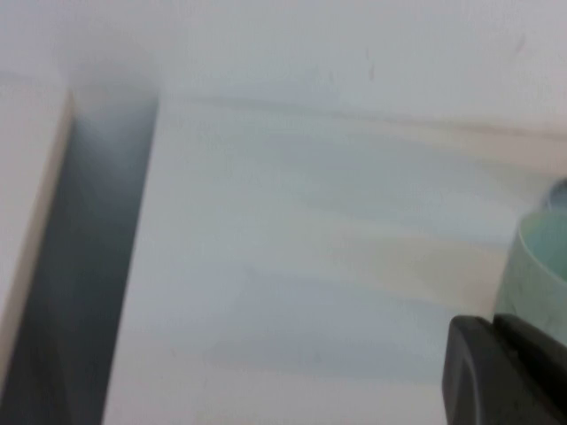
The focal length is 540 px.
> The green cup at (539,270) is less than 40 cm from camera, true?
yes
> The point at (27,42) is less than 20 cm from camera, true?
no
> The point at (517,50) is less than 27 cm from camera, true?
no
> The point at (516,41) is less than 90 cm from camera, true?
yes
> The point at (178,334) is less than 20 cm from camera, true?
no
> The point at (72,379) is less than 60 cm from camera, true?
no
